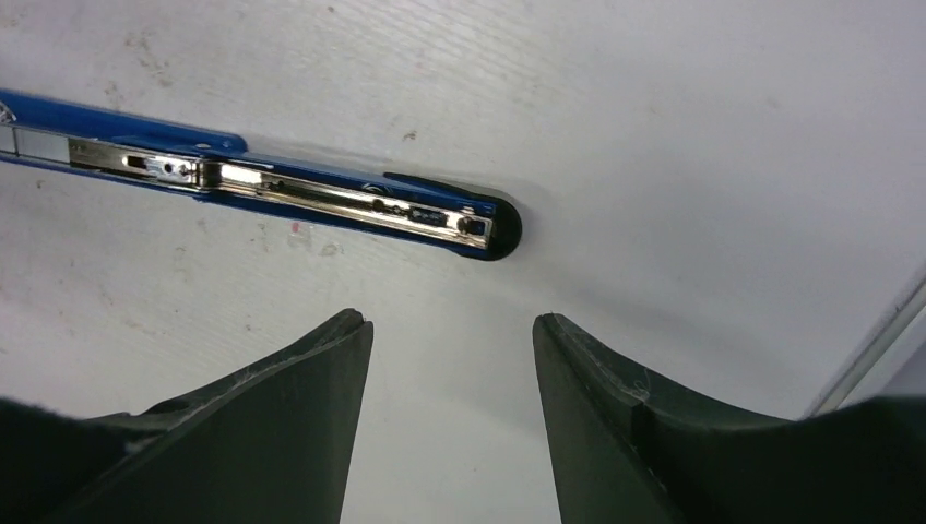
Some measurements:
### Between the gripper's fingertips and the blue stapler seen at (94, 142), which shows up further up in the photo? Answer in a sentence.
In the photo, the blue stapler seen at (94, 142) appears further up.

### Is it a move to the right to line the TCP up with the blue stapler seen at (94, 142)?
no

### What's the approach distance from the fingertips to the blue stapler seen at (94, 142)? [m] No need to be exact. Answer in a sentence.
Looking down the gripper's axis, the fingertips are behind the blue stapler seen at (94, 142) by 0.10m.

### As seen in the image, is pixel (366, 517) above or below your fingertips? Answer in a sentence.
In the image, pixel (366, 517) is below the fingertips.

